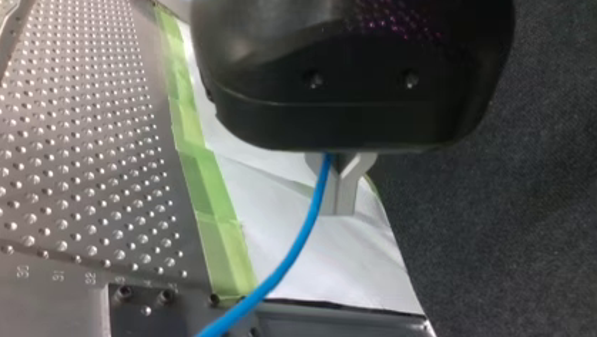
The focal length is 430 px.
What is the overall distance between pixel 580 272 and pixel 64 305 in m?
0.486

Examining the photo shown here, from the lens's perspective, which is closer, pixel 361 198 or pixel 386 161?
pixel 361 198

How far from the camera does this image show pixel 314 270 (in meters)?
0.467

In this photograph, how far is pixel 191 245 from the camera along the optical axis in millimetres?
374

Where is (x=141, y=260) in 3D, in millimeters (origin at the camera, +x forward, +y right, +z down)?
(327, -118, 70)

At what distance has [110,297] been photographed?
281mm

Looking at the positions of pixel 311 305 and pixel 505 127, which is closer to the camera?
pixel 311 305

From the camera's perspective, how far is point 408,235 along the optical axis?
26.65 inches

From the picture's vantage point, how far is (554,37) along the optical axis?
0.622m

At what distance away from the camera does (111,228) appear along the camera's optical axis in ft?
1.093

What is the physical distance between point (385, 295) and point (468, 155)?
28.1 cm

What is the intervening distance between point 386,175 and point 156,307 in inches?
23.02

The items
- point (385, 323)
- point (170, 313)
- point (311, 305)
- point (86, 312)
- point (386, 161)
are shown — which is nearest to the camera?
point (86, 312)

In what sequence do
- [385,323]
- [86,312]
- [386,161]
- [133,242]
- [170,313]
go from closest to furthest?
[86,312] < [170,313] < [133,242] < [385,323] < [386,161]

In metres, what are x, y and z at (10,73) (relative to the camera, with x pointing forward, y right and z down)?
(0.397, -0.260, -0.086)

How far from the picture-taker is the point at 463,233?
0.602 meters

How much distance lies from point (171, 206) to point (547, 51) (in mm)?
558

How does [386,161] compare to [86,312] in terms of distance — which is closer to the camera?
[86,312]

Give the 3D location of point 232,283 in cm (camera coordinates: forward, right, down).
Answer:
(36.9, -5.6, 9.9)

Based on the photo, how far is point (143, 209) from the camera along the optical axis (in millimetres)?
370

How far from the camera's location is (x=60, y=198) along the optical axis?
0.325 m

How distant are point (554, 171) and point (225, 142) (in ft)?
1.357
